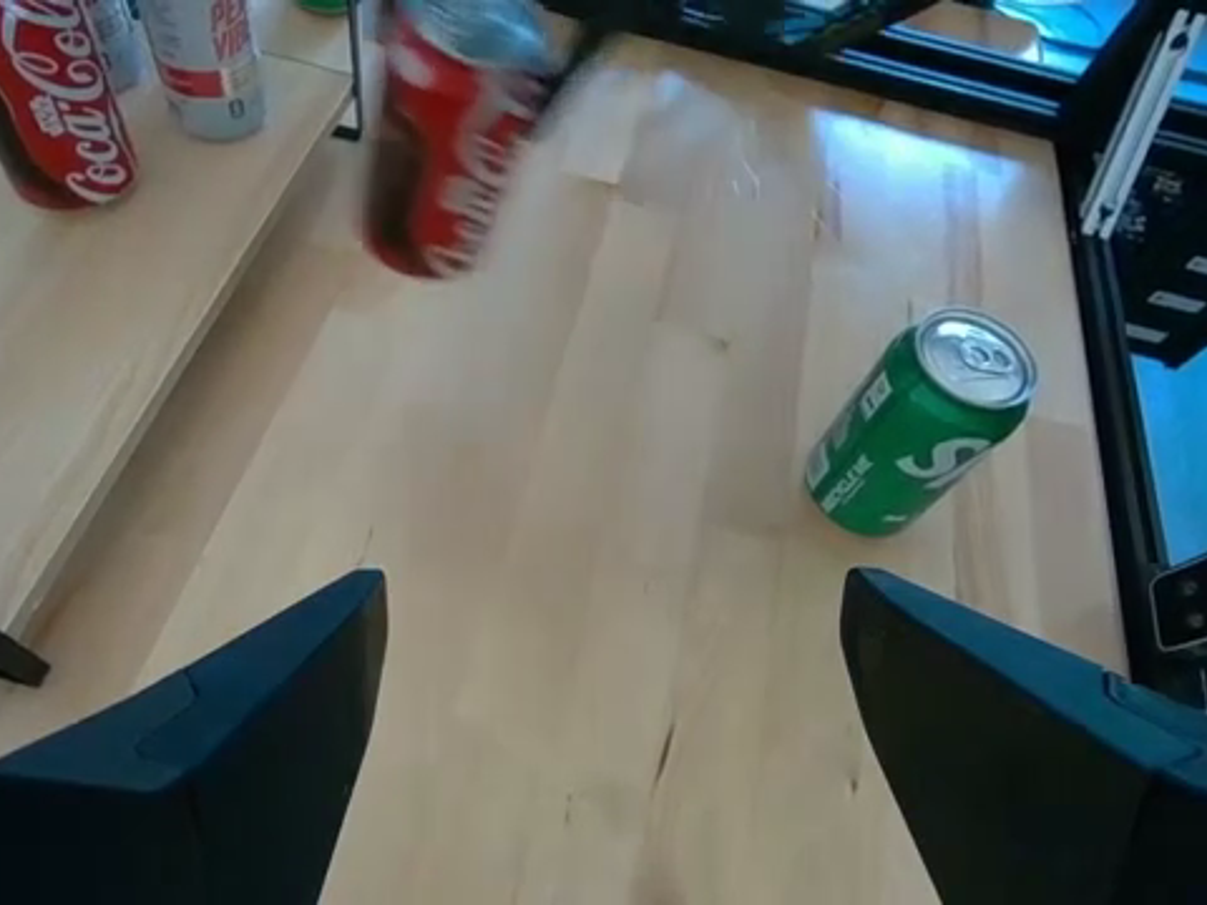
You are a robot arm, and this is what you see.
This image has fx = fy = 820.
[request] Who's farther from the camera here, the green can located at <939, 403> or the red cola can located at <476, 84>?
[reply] the green can
